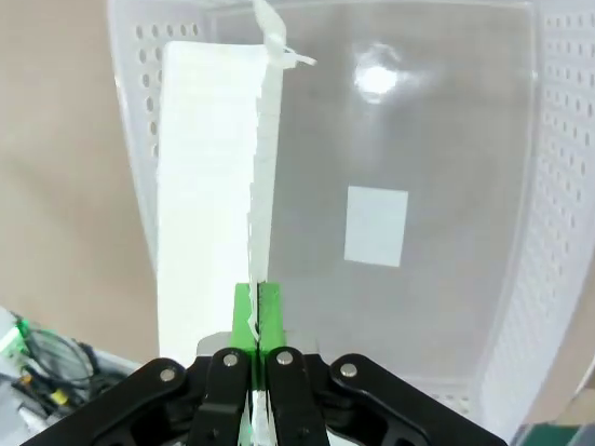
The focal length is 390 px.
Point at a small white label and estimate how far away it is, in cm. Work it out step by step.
Location: (376, 224)
Edges: (345, 223), (404, 229)
Span in the image = √((404 - 345)² + (229 - 223)²) = 59 px
Actual span ≈ 3.6 cm
Depth = focal length × actual span / span in the image = 390 × 3.6 / 59 = 23.8 cm
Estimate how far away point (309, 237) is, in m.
0.248
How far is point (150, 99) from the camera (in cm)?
18.0
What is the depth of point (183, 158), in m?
0.178
